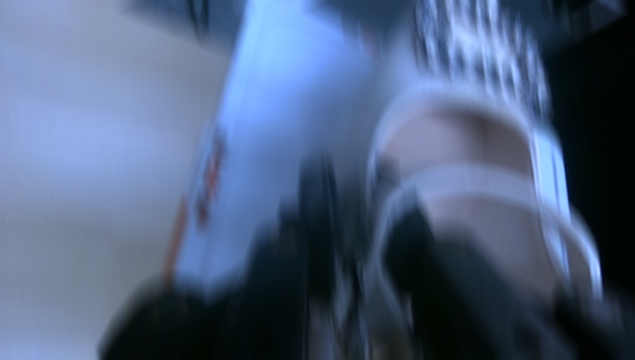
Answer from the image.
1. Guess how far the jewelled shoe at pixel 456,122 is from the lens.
approx. 16 cm
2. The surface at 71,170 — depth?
approx. 25 cm
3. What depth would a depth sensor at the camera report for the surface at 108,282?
approx. 24 cm
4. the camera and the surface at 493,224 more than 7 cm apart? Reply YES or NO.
YES
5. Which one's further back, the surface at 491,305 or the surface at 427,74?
the surface at 427,74
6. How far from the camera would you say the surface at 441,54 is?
approx. 12 cm
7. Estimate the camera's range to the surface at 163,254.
approx. 26 cm
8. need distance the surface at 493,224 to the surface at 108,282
approx. 26 cm
